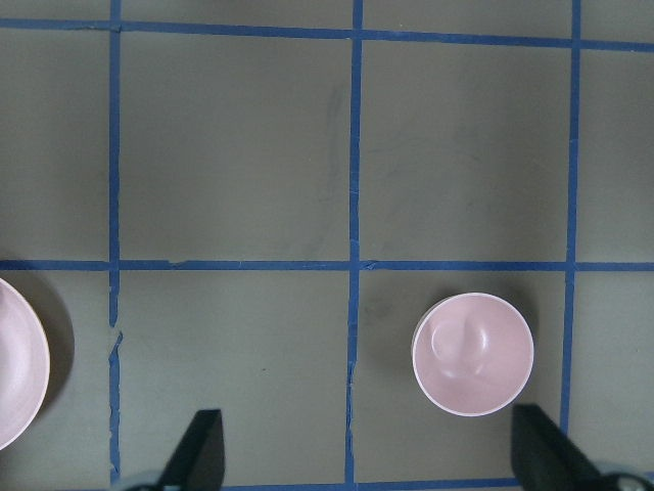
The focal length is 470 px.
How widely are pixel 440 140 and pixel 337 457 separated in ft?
1.15

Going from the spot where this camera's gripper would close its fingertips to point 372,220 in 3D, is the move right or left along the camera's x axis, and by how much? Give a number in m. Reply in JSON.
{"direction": "right", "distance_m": 0.034}

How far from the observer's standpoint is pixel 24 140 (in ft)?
1.52

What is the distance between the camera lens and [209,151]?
0.48 metres

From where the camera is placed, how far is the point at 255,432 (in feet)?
1.62

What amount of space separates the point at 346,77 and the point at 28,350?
41.9 cm

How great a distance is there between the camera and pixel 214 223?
481 millimetres

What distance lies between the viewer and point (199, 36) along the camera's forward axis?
472 mm

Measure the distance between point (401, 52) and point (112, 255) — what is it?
0.36m

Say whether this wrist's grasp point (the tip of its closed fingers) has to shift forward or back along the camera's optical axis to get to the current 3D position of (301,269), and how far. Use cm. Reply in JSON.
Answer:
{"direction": "forward", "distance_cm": 33.0}

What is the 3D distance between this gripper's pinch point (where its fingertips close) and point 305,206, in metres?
0.34

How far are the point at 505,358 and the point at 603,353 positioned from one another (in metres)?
0.12

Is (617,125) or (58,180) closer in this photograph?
(58,180)

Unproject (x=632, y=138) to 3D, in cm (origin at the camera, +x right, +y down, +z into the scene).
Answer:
(32.6, -11.6, 50.8)

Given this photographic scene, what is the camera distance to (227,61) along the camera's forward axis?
475 millimetres

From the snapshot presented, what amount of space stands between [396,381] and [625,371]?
0.837ft

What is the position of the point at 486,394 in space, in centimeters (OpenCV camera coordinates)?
(16.1, 14.9, 48.0)

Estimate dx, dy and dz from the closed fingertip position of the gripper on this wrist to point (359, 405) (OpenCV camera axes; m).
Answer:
(0.020, 0.110, 0.341)

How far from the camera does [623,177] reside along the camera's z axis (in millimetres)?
509

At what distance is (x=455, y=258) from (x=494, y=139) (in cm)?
13.1

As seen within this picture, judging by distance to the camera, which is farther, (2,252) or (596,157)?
(596,157)

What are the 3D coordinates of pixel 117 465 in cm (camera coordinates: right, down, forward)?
(-21.7, 22.5, 48.6)

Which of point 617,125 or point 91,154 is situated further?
point 617,125

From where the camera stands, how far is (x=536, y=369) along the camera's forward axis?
51.4 centimetres

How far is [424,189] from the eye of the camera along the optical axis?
1.624ft
